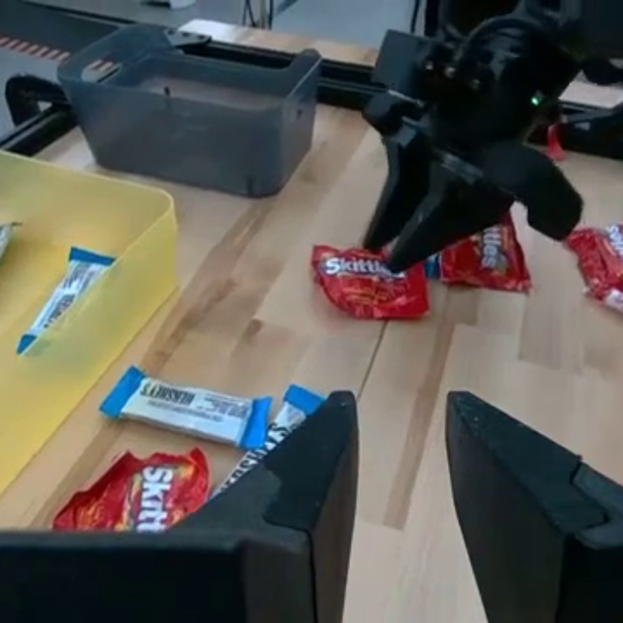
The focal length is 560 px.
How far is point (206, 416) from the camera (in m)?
0.308
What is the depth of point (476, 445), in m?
0.086
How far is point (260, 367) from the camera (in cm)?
34.8
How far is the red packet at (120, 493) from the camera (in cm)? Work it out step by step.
Physical span ≈ 6.3 cm
Opposite edges: (71, 497), (206, 487)
Apparent span = √((206 − 71)² + (497 − 487)²) = 135 px
Distance = focal length × physical span ÷ apparent span = 560 × 6.3 ÷ 135 = 26.1 cm
